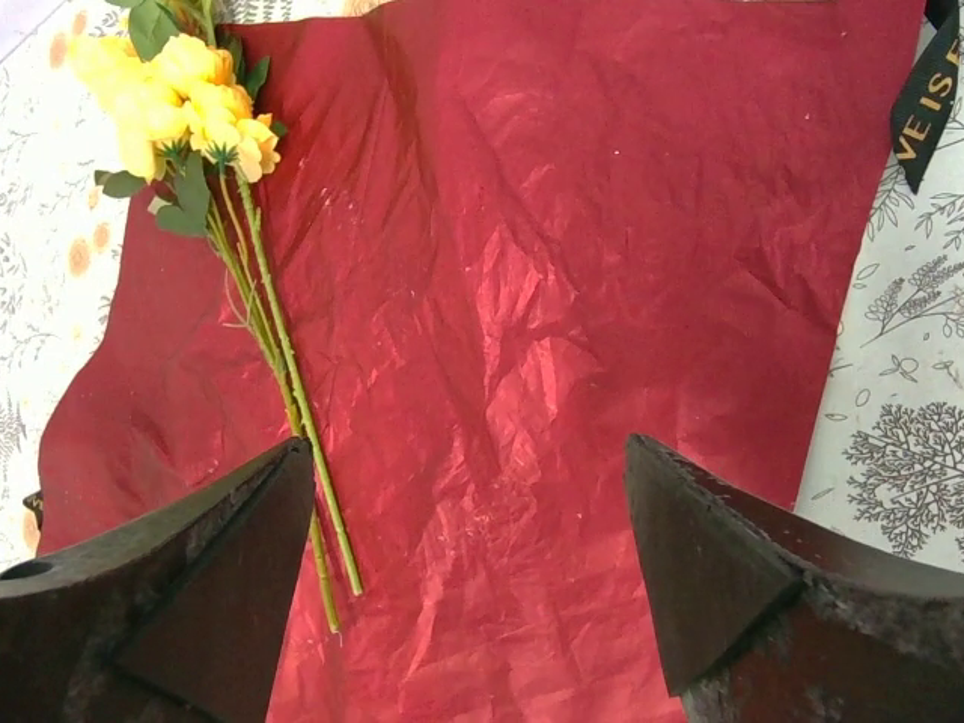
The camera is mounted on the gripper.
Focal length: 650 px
A pointer held at the black ribbon near (931, 91) should indicate the yellow blooms near (181, 91). Which way in the image does it aim horizontally, left or right?
[A] right
[B] left
B
First claim: the black ribbon near (931, 91) is closer to the camera than the yellow blooms near (181, 91). Second claim: the yellow blooms near (181, 91) is closer to the camera than the black ribbon near (931, 91). Which should be accepted, the second claim or the first claim?
[A] the second claim
[B] the first claim
B
Someone ordered these by distance from the lens, farthest first: the yellow blooms near (181, 91), then the black ribbon near (931, 91). Is that wrong or correct?
[A] correct
[B] wrong
A
After a left-right flip of the image, is the yellow blooms near (181, 91) to the right or left of the black ribbon near (931, 91)?
[A] left
[B] right
B
